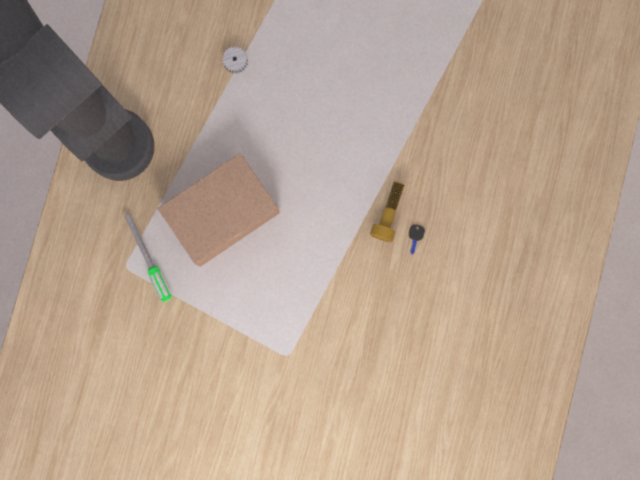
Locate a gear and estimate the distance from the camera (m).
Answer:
[236, 64], 1.169 m

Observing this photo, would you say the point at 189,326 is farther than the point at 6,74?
Yes

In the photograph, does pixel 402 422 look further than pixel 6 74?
Yes

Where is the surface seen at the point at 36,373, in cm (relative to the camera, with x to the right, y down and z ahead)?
(-35.9, 16.9, 114.6)

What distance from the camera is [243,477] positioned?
1.14 metres

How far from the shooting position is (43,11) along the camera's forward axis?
199.6 centimetres

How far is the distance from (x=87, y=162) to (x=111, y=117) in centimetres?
17.8

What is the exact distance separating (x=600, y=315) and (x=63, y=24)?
1.33 m

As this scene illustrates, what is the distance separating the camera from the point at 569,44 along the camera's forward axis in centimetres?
118.7

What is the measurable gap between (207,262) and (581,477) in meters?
1.13

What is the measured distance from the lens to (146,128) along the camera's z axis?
1142 mm

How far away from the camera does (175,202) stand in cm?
111.2

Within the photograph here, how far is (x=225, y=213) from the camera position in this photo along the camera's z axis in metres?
1.11

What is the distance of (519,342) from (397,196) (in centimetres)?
24.2

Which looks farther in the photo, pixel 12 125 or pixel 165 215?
pixel 12 125

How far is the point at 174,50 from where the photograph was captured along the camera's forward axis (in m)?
1.18

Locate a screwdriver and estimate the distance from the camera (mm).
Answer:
[153, 269], 1142 mm

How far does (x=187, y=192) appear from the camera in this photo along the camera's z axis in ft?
3.65

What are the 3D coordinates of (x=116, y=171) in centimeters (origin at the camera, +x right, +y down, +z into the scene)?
(-25.5, -8.6, 113.4)
